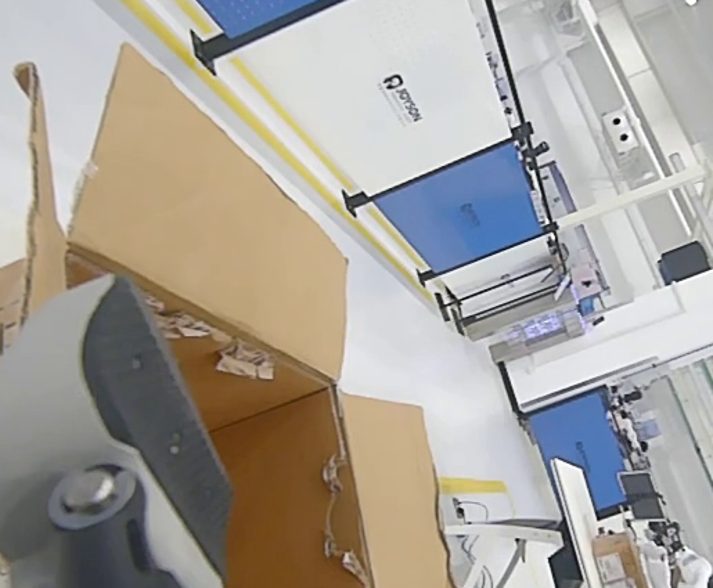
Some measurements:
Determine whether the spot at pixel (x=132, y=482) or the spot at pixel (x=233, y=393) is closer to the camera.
the spot at pixel (x=132, y=482)
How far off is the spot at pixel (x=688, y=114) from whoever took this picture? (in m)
6.57 m
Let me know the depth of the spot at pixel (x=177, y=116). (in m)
0.42 m
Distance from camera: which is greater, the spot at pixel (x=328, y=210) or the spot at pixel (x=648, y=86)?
the spot at pixel (x=648, y=86)
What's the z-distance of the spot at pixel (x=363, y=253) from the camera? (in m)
4.02 m
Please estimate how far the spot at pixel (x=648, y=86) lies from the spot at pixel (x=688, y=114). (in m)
0.55 m
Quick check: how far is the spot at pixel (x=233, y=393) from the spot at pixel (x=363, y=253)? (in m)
3.49 m
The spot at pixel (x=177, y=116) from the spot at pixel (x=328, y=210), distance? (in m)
3.29 m
